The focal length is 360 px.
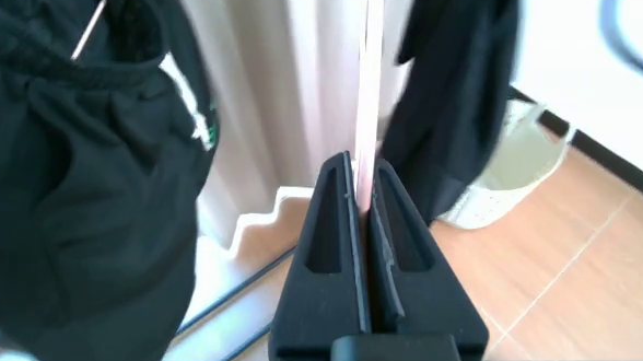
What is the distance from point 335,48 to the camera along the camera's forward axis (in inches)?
36.54

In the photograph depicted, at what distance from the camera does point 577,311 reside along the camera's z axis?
111.8 cm

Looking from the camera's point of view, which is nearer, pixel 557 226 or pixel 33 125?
pixel 33 125

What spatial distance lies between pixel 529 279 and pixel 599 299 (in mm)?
218

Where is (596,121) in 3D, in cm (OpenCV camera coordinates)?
(103.3, -22.0, 131.3)

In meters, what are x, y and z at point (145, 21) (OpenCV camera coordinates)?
(-0.181, -0.164, 0.369)

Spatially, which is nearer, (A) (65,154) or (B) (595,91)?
(A) (65,154)

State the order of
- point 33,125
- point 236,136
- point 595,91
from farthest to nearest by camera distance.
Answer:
point 595,91 > point 236,136 > point 33,125

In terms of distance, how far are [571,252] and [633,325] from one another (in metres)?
0.264

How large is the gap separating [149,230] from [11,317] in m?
0.137

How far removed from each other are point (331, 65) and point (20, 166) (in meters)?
0.810

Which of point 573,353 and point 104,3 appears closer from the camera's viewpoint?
point 104,3

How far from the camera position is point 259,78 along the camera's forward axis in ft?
2.902

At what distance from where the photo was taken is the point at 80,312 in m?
0.341

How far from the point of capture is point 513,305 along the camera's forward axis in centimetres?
113.2

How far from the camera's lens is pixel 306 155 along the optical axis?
1174 mm

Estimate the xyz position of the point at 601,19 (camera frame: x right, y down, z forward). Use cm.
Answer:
(89.9, -51.8, 112.1)

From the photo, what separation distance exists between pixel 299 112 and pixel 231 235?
526 mm

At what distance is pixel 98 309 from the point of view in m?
0.361

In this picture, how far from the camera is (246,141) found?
102.7 centimetres

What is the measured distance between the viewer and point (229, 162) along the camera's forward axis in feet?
3.307

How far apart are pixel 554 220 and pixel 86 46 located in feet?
4.808

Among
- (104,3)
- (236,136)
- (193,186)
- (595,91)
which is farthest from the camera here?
(595,91)
